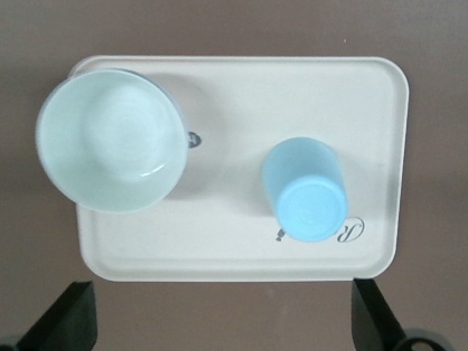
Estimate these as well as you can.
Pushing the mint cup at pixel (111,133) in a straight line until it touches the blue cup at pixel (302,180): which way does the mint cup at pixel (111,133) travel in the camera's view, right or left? Right
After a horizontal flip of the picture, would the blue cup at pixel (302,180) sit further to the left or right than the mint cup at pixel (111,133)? Left
